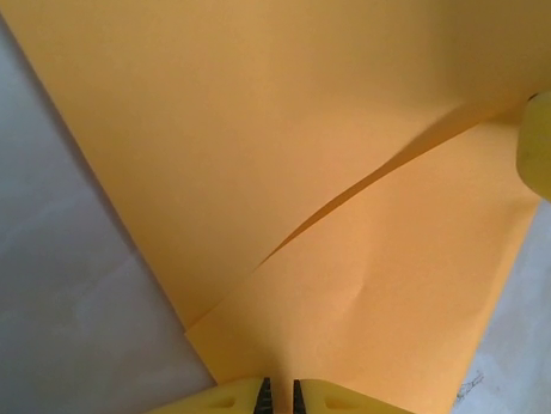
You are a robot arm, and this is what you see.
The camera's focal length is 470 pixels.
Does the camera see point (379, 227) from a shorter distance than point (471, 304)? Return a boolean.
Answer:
true
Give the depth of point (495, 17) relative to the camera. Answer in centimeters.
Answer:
~10.5 centimeters
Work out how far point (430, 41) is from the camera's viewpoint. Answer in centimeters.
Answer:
~9.7 centimeters
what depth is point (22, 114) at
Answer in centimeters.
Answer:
~6.2 centimeters
